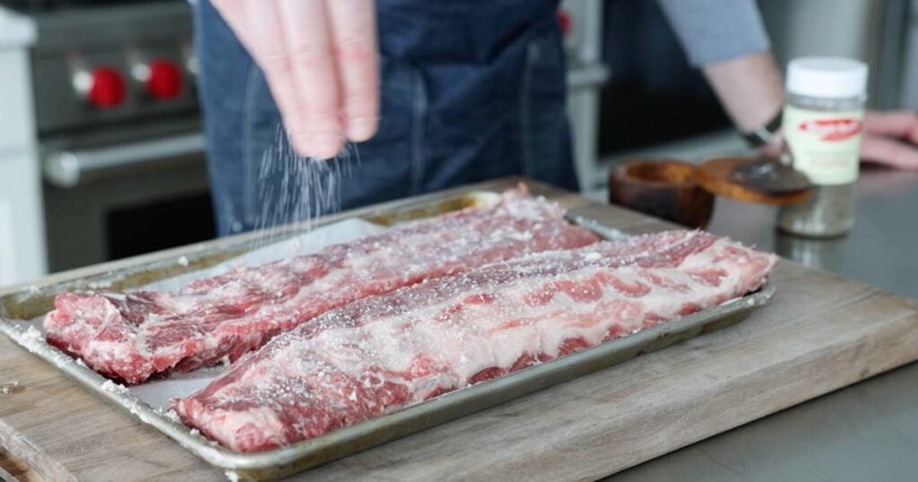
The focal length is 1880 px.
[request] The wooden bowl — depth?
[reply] approx. 138 cm
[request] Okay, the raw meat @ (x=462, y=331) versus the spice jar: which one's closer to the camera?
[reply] the raw meat
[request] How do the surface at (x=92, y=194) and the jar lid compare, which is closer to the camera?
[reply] the jar lid
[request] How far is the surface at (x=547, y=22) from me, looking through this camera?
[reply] approx. 158 cm
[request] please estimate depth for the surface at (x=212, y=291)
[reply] approx. 119 cm
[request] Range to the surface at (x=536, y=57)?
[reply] approx. 158 cm
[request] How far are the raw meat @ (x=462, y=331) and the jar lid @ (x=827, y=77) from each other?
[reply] approx. 39 cm
